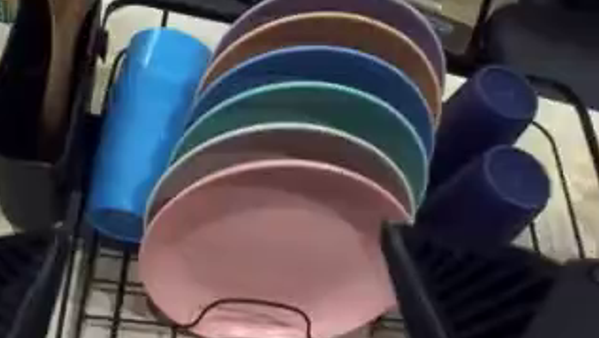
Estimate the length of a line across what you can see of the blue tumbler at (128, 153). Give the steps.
True span ~ 16.2 cm
Opposite edges: (99, 232), (175, 29)
Apparent span = sqrt((175 - 99)**2 + (232 - 29)**2) = 217 px
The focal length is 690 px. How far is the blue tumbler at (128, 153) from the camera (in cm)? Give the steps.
Depth = focal length * true span / apparent span = 690 * 16.2 / 217 = 51.5 cm
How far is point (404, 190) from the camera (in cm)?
42.5
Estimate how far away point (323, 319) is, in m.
0.487
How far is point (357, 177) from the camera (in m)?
0.390
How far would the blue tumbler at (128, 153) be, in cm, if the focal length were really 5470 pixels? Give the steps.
Depth = focal length * true span / apparent span = 5470 * 16.2 / 217 = 408.4 cm
